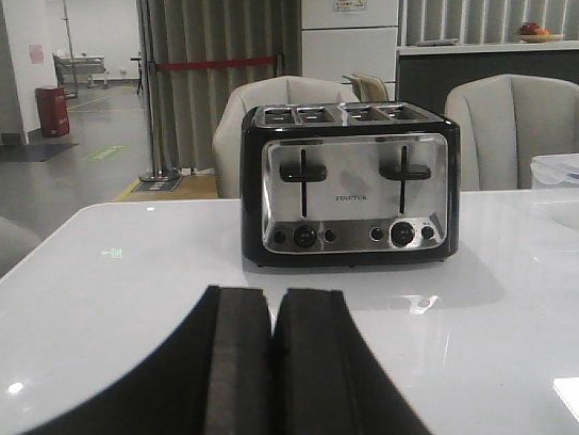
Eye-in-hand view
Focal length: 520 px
Input: how far away is the point at (117, 295) from the camera in this shot
Give it in millimetres.
Output: 593mm
Input: how far away is the point at (238, 294) from the camera in this shot
Give it in millimetres.
Output: 113mm
Input: how far away is the point at (456, 379) from the camera in this shot
Give it in millimetres.
Output: 439mm
Input: how far away is the point at (326, 278) from the camera in this shot
Give it in millimetres.
Output: 623mm
Input: how far away is the point at (78, 414) from the camera in this shot
Give it in millimetres.
Output: 69mm
